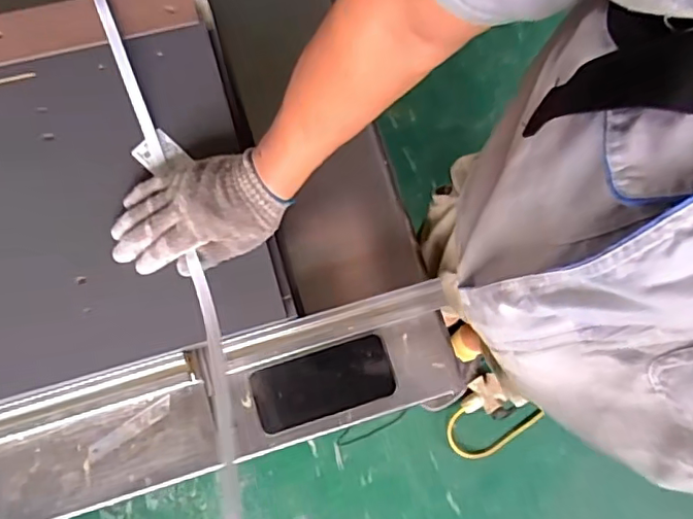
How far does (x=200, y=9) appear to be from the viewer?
703 mm

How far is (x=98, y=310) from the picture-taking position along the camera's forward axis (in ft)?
1.967

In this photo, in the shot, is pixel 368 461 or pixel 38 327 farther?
pixel 368 461

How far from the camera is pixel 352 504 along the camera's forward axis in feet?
4.412

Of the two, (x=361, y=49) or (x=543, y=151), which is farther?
(x=361, y=49)

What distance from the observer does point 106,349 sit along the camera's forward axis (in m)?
0.597

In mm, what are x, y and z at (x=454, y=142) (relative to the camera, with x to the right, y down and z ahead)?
(280, -304, 1541)

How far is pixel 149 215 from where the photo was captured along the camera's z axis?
59.0cm

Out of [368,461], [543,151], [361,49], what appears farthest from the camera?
[368,461]

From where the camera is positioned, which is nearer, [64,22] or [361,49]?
[361,49]

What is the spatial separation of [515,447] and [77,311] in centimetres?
108.8

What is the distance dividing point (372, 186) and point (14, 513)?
0.533 m

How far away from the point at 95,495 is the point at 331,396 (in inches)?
10.59

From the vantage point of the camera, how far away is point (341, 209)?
2.378 feet

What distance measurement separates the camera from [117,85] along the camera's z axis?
2.139 ft

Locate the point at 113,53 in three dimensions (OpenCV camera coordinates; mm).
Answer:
(-259, -230, 660)

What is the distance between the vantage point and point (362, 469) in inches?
53.54

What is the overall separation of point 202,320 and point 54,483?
9.53 inches

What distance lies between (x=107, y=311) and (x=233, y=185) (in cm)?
18.2

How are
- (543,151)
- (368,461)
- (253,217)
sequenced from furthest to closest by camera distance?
(368,461), (253,217), (543,151)

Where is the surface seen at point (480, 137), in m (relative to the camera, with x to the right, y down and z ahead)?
(0.347, -0.317, 1.539)

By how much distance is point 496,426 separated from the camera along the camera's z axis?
1.381 metres

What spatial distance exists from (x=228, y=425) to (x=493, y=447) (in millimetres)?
903
